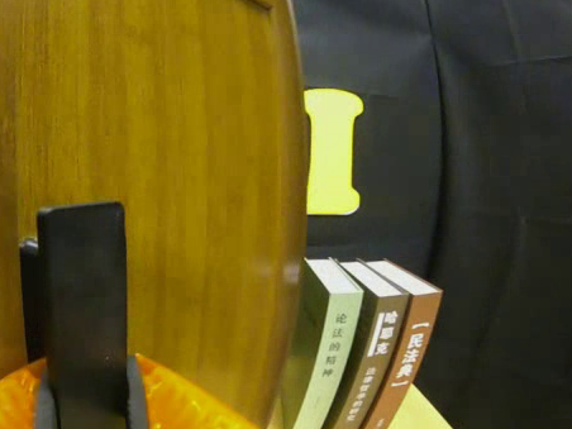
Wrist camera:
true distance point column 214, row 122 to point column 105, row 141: 8.7 cm
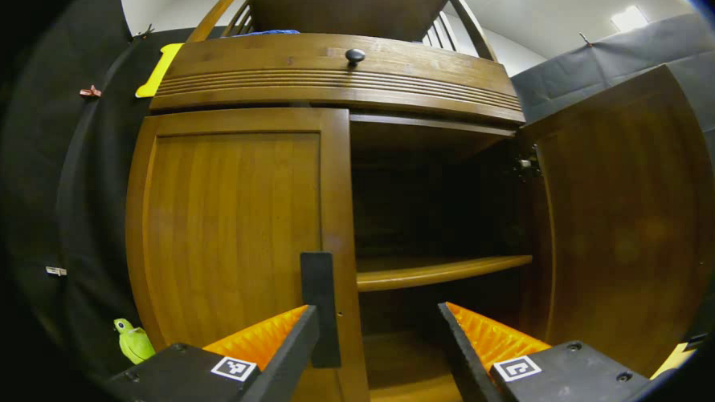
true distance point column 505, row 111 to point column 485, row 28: 249.0 cm
